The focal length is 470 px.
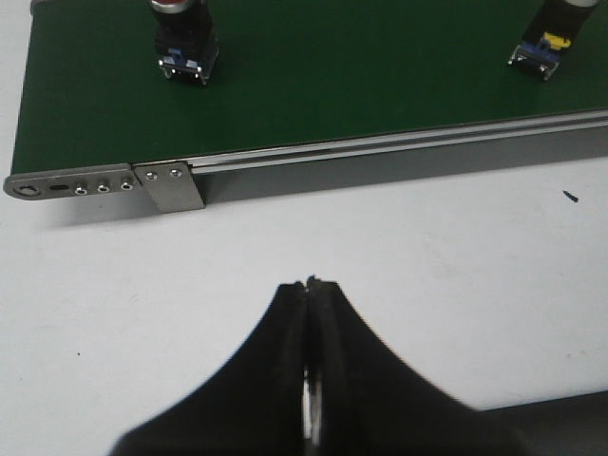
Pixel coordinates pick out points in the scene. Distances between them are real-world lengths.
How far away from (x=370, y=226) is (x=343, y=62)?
12.4cm

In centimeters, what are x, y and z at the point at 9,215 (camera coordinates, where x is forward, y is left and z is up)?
(36.2, 22.6, -0.5)

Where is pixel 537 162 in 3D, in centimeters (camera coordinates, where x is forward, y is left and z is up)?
(38.9, -19.1, 3.8)

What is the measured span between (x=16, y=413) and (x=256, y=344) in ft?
0.996

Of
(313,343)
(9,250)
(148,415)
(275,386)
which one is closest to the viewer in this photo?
(275,386)

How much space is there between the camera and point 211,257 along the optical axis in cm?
35.0

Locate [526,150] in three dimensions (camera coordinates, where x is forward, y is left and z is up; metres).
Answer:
(0.394, -0.185, 0.049)

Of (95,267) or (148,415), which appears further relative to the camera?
(95,267)

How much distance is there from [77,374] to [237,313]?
0.362ft

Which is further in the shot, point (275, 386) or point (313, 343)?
point (313, 343)

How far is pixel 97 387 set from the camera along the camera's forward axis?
311 mm

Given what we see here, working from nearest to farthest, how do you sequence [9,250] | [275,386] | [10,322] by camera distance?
[275,386], [10,322], [9,250]

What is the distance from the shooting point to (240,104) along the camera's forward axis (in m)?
0.323

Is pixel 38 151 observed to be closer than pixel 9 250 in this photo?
Yes

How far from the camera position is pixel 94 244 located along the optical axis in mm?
353

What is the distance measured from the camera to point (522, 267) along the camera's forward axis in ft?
1.148

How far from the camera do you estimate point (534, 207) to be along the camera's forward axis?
0.371 metres

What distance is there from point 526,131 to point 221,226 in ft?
0.760

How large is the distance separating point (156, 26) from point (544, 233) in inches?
13.10

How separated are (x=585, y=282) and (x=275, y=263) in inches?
8.93

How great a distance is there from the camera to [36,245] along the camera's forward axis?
0.352 meters

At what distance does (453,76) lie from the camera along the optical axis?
0.335 meters

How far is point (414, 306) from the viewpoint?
336 mm
